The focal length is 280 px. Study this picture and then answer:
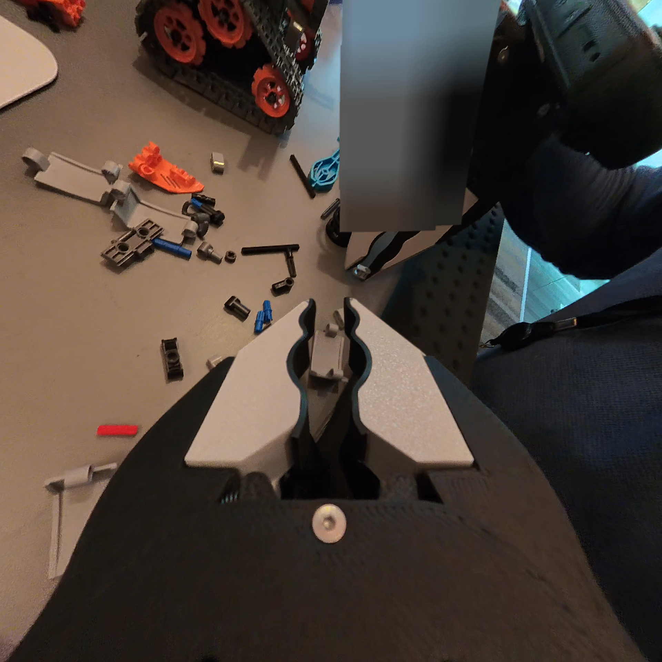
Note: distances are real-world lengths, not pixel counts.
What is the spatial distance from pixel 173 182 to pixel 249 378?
0.614 feet

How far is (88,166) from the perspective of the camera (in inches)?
7.00

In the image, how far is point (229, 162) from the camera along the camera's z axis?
0.756 feet

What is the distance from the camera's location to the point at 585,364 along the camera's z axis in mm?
201

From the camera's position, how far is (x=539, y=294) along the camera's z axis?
2666 millimetres

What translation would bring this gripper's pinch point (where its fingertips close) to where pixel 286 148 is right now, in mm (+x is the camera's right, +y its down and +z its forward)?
(-43, -160, 116)

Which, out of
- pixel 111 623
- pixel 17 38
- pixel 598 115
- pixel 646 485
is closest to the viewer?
pixel 111 623

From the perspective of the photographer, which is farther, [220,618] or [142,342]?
[142,342]

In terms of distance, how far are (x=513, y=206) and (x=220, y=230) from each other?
0.324 meters

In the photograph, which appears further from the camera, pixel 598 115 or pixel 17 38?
pixel 17 38

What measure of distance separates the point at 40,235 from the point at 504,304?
2727 millimetres

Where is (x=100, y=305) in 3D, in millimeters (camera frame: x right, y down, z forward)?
(-128, -14, 154)

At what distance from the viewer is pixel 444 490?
58mm

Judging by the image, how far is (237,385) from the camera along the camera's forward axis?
0.273 ft

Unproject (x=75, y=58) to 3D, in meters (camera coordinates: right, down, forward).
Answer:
(-0.184, -0.197, 0.200)

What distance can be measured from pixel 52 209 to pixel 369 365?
0.669 ft

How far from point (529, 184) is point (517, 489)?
0.347 m

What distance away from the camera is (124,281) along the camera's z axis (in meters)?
0.164

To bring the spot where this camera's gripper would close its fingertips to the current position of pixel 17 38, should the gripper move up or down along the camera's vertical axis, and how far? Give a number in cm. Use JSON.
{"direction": "up", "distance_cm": 17.7}

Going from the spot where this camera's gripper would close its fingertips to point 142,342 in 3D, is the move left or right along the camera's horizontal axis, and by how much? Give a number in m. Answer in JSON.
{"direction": "left", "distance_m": 0.107}

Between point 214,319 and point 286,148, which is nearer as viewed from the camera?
point 214,319

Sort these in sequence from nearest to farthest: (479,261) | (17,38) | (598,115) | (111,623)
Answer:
(111,623)
(598,115)
(17,38)
(479,261)

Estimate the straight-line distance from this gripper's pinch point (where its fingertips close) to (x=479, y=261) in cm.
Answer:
24.1

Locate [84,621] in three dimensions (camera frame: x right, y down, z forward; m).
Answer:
(-0.035, 0.041, 0.039)

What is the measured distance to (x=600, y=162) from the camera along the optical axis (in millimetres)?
108

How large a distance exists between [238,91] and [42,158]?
174mm

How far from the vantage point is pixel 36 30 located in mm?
195
